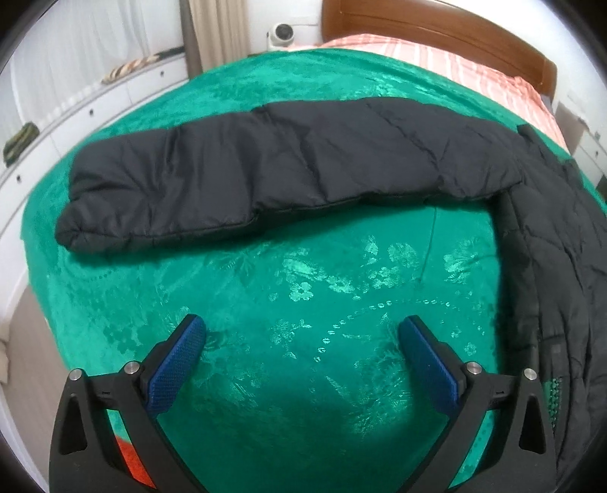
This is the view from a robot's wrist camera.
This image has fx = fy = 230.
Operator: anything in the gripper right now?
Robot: No, the jaws are open and not holding anything.
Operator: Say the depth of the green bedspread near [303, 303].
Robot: 4.3 inches.
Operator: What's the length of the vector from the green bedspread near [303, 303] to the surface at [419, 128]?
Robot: 7.1 inches.
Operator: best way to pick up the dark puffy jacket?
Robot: pinch a fold of fabric and lift slowly
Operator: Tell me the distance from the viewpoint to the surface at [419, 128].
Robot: 6.7 inches.
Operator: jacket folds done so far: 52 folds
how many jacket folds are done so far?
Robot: 52 folds
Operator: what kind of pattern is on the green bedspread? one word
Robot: floral
